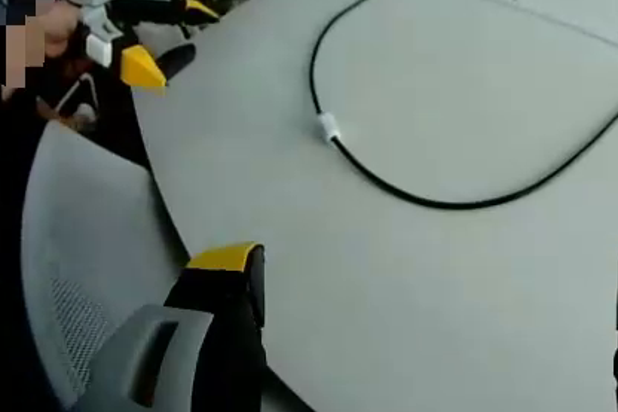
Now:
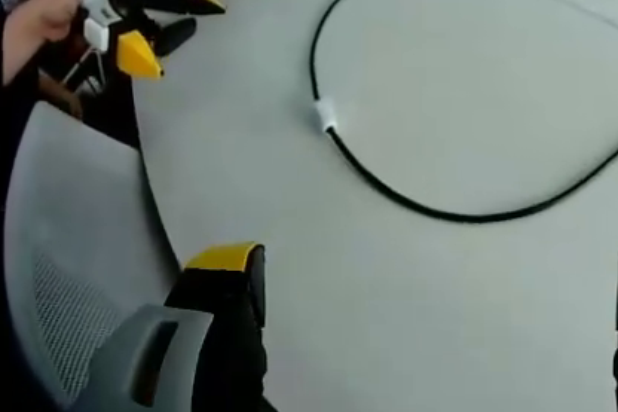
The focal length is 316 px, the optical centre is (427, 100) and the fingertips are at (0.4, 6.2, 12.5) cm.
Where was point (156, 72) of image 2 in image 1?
[161, 83]
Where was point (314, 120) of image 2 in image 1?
[317, 132]
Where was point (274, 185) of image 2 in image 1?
[283, 190]
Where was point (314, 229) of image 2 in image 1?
[323, 227]
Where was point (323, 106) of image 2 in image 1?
[326, 119]
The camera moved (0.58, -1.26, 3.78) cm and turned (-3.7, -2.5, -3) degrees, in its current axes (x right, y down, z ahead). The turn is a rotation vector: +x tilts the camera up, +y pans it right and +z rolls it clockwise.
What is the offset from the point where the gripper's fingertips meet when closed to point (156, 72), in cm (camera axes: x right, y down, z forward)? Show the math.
In image 1: (161, 83)
Lens distortion: too large to triangulate
Depth ≈ 17.8 cm
Right of the camera ≈ -21.1 cm
Down from the camera ≈ -2.2 cm
From the fingertips = (right, down, depth) - fingertips = (-21.1, -2.2, 17.8) - (0.4, 6.2, 12.5) = (-21.5, -8.4, 5.3) cm
Between the fingers? no
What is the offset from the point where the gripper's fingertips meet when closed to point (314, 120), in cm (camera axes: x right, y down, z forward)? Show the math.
In image 1: (317, 132)
Lens distortion: small
Without the rotation = (317, 132) rotated by (3.7, 2.5, 3) degrees = (332, 106)
Disparity in x = 332 - 314 = 18 px
Pixels from centre = 332 - 427 = -95 px
Depth = (focal length * move right - pixels from centre * move ahead) / disparity = (316 * 0.58 - (-95) * 3.78) / 18 = (183.28 - (-359.1)) / 18 = 542.38 / 18 = 30.1 cm
Right of the camera ≈ -11.3 cm
Down from the camera ≈ 2.1 cm
From the fingertips = (right, down, depth) - fingertips = (-11.3, 2.1, 30.1) - (0.4, 6.2, 12.5) = (-11.7, -4.1, 17.6) cm
Between the fingers? no
